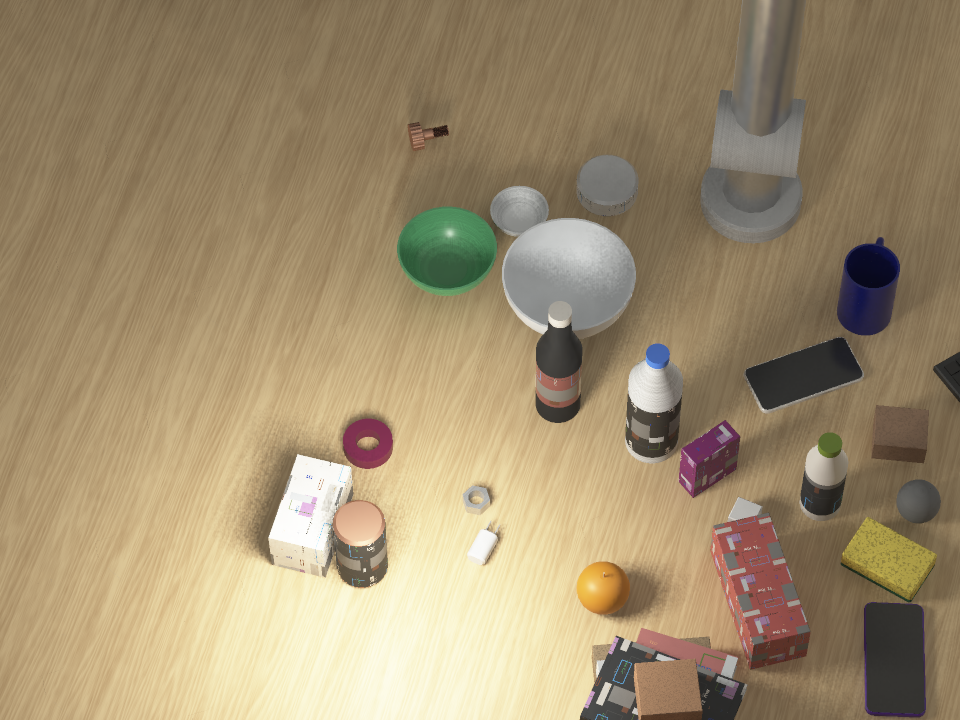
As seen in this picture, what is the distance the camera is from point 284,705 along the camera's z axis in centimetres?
408.0

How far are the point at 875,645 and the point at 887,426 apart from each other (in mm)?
306

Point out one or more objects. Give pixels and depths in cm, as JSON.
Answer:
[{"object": "ball", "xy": [918, 501], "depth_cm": 416.4}, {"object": "sponge", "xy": [888, 559], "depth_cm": 414.8}]

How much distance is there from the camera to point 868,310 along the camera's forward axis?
430.3cm

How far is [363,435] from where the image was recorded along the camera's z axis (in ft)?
14.030

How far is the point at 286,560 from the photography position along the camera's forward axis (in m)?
4.161

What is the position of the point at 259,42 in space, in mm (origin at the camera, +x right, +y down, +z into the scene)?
(-314, -452, 4620)

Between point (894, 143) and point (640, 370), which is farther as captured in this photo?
point (894, 143)

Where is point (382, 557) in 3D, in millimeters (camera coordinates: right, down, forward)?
(-124, 251, 4122)

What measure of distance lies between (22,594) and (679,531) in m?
0.851

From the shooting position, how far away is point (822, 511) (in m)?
4.188

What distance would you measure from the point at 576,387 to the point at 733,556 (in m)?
0.316

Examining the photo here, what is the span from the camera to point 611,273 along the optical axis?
14.373 ft

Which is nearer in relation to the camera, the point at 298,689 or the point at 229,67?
the point at 298,689

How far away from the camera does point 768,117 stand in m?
4.251

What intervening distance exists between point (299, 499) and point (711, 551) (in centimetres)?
53.5

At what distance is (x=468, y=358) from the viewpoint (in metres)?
4.343

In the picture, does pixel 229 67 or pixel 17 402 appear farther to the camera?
pixel 229 67
